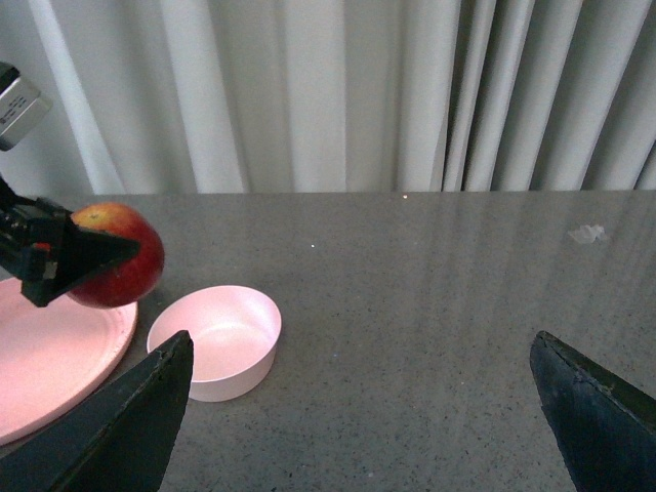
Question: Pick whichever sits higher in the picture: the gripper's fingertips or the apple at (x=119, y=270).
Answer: the apple at (x=119, y=270)

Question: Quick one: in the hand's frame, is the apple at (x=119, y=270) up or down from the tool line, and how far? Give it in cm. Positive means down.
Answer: 9.1

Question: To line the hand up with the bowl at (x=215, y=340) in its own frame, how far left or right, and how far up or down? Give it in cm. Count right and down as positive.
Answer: (-12.3, 21.7)

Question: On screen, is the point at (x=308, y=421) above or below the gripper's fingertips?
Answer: below

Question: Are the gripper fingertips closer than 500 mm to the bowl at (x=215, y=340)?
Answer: yes

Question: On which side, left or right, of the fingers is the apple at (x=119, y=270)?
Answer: left

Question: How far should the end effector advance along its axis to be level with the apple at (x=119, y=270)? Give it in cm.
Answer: 17.3

